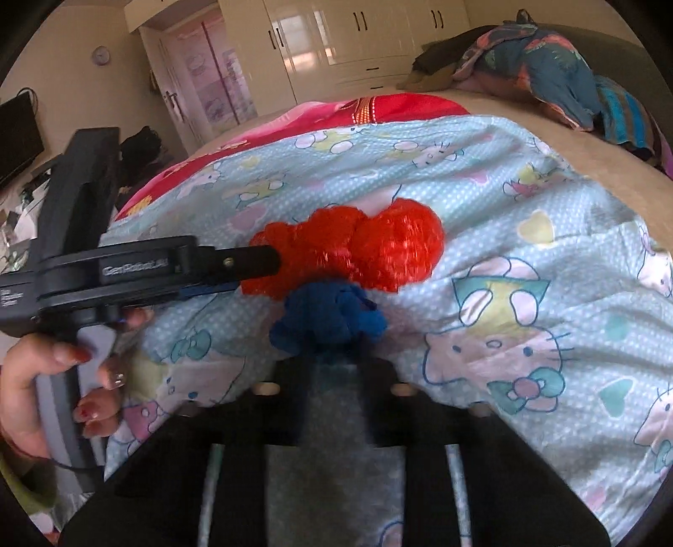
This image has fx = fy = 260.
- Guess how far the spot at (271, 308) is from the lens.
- 0.174 meters
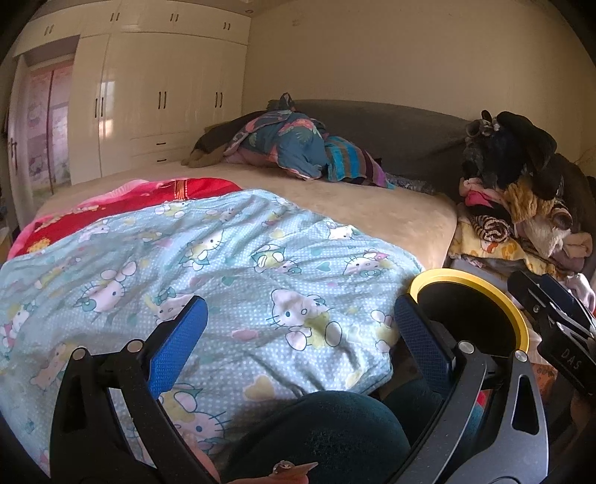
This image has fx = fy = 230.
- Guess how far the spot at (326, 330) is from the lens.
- 0.279 meters
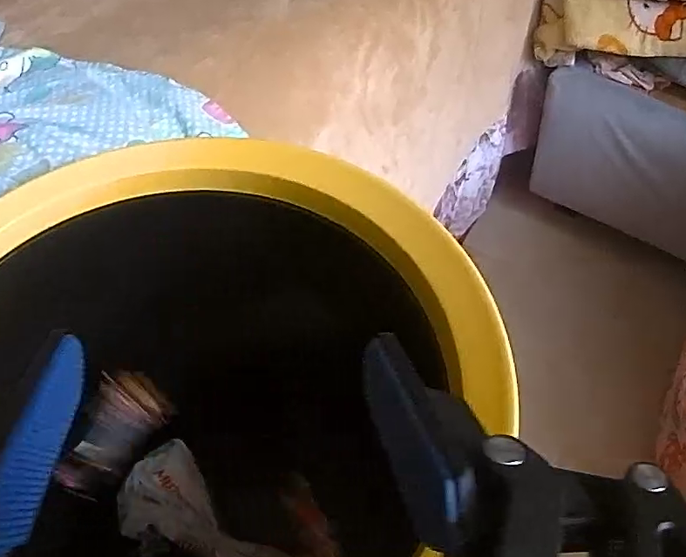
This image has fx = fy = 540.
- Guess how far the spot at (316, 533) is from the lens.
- 0.342 meters
